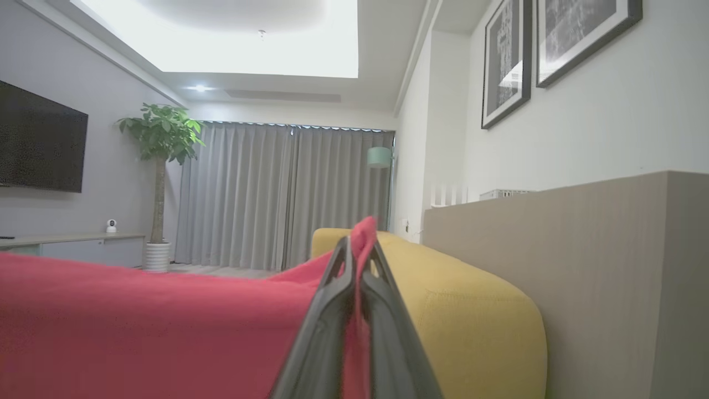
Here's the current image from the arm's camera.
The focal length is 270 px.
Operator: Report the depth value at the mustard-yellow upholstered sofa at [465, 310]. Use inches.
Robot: 21.5 inches
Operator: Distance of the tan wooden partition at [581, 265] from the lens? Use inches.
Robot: 19.9 inches
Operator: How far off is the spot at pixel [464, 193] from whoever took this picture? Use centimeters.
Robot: 182.1 centimeters
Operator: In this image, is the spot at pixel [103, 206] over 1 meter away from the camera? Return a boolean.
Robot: true
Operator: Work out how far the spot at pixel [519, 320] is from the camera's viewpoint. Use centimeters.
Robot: 53.8 centimeters
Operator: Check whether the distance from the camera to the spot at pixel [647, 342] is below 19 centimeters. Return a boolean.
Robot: false
